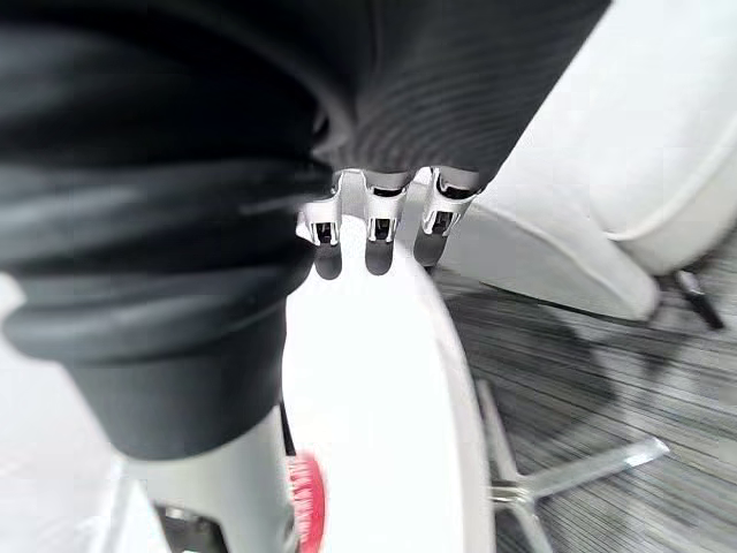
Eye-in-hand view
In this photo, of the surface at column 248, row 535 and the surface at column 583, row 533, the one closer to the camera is the surface at column 248, row 535.
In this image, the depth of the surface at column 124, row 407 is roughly 0.056 meters.
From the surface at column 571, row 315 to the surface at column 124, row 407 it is 0.742 meters.
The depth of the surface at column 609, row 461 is 0.543 meters.
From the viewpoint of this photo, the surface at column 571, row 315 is 0.653 meters away.
